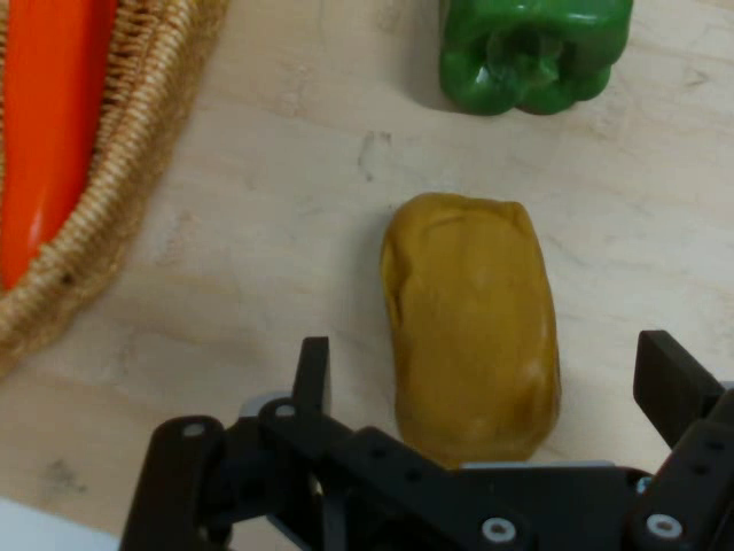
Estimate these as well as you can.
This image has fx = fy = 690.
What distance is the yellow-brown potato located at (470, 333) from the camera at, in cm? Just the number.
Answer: 20.6
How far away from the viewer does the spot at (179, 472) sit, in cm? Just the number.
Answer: 11.7
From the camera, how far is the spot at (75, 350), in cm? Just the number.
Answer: 24.8
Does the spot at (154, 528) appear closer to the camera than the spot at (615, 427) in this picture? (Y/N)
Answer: Y
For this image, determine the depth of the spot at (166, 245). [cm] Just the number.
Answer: 26.2
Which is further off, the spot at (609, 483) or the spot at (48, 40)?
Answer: spot at (48, 40)
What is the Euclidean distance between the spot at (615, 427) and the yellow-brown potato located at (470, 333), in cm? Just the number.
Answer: 7.3
